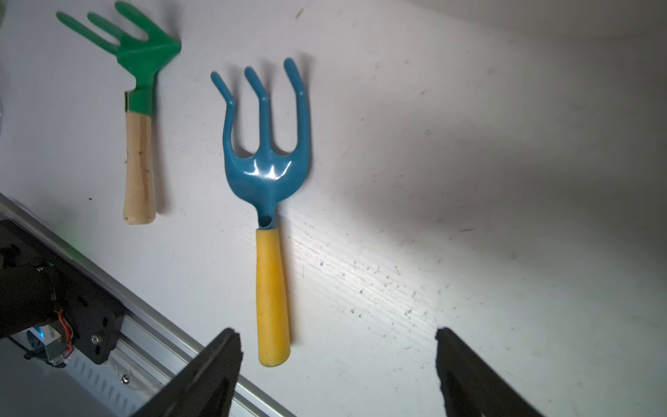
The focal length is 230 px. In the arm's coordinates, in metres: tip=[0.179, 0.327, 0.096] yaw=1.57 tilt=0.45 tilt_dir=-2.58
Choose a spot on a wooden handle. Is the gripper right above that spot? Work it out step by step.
Wooden handle: at (139, 119)
Where the gripper would land: (363, 267)
Error right in the image ≈ -0.190 m
Error up in the image ≈ 0.108 m
Image right, in the arm's axes = (cos(yaw), sin(yaw)) = (cos(1.57), sin(1.57)) = (0.001, 1.000)
Image up, in the arm's axes = (-sin(yaw), cos(yaw)) = (-1.000, 0.001)
Move = error right × image right + error up × image up = -0.190 × (0.001, 1.000) + 0.108 × (-1.000, 0.001) = (-0.108, -0.190) m
New position = tip + move = (0.179, 0.327) + (-0.108, -0.190) = (0.071, 0.137) m
Distance to move = √((-0.108)² + (-0.190)²) = 0.219 m
Lined up (within 0.02 m)? 0.219 ≥ 0.02, so no
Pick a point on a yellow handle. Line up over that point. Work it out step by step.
Yellow handle: at (272, 299)
Where the gripper would land: (363, 267)
Error right in the image ≈ -0.068 m
Error up in the image ≈ -0.024 m
Image right, in the arm's axes = (cos(yaw), sin(yaw)) = (cos(1.57), sin(1.57)) = (0.001, 1.000)
Image up, in the arm's axes = (-sin(yaw), cos(yaw)) = (-1.000, 0.001)
Move = error right × image right + error up × image up = -0.068 × (0.001, 1.000) + (-0.024) × (-1.000, 0.001) = (0.024, -0.068) m
New position = tip + move = (0.179, 0.327) + (0.024, -0.068) = (0.203, 0.259) m
Distance to move = √(0.024² + (-0.068)²) = 0.072 m
Already lined up (within 0.02 m)? 0.072 ≥ 0.02, so no
